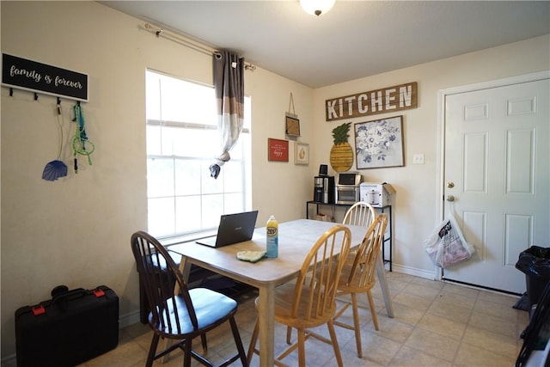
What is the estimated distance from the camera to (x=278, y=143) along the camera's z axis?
3475 millimetres

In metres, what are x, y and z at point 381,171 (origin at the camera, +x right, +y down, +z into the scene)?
(1.36, -0.15, 3.47)

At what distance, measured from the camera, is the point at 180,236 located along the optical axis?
8.47 feet

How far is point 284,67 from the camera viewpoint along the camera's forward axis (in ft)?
10.5

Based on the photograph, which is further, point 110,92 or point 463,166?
point 463,166

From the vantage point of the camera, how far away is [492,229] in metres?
2.77

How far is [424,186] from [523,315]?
4.69ft

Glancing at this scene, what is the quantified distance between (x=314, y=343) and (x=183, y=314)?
3.33ft

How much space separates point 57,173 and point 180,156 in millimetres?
970

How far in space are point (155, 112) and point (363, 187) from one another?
2.45 metres

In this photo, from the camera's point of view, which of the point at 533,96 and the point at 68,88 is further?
the point at 533,96

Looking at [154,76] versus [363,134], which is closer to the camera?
[154,76]

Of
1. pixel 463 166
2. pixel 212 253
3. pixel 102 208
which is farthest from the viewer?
pixel 463 166

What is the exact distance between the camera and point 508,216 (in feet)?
8.83

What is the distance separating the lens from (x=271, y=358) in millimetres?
1216

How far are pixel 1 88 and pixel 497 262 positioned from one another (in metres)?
4.28

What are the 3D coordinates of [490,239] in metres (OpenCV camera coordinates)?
(2.21, 0.57, 2.79)

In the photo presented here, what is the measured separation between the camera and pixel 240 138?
10.3ft

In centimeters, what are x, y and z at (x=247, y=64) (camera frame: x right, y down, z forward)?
(-31, -132, 301)

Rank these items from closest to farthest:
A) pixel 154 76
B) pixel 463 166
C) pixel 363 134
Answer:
1. pixel 154 76
2. pixel 463 166
3. pixel 363 134

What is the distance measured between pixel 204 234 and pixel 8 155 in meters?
1.56

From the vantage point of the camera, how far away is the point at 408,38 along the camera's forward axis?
2521 mm

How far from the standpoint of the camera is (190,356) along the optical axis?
4.22 ft
